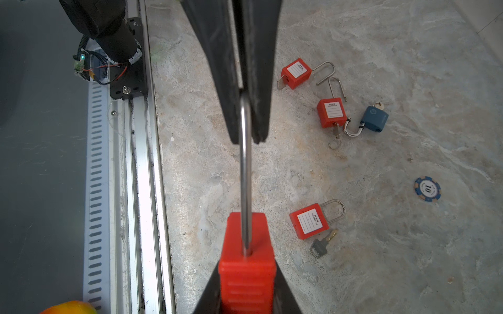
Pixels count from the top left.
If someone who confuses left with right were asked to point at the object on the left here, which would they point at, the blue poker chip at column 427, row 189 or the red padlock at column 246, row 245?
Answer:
the blue poker chip
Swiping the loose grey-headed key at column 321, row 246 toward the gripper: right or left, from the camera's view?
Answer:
left
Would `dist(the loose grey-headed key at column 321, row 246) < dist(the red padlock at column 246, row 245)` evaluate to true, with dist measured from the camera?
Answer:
no
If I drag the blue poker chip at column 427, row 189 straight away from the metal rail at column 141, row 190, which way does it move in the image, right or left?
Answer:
right
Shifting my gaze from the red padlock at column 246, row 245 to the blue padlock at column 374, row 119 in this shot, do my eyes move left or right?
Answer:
right
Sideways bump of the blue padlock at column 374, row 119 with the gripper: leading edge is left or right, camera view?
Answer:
right
